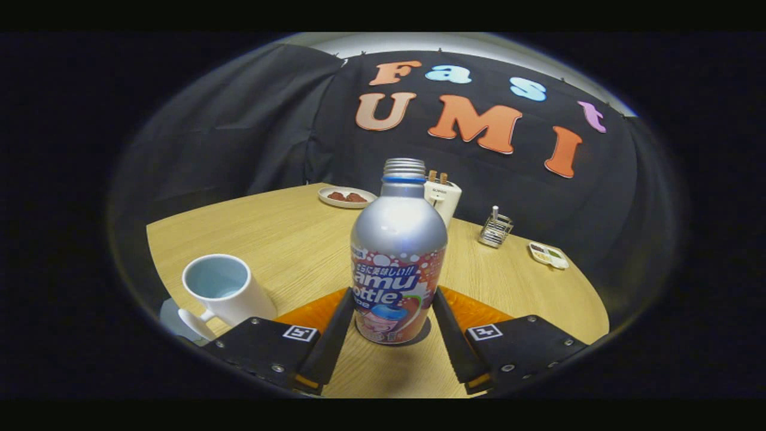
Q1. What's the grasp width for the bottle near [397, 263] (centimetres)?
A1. Roughly 5.9 centimeters.

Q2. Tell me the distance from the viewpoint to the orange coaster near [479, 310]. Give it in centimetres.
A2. Roughly 9.9 centimeters.

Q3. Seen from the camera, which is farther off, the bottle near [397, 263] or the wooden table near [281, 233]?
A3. The wooden table.

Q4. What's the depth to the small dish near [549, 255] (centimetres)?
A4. Roughly 42.7 centimeters.

